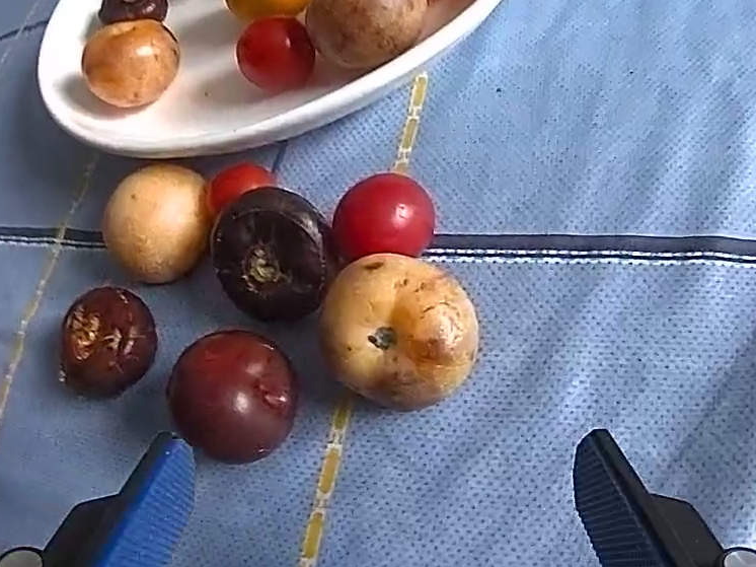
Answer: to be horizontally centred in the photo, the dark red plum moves right.
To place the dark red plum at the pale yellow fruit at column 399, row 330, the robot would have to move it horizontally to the right in the image.
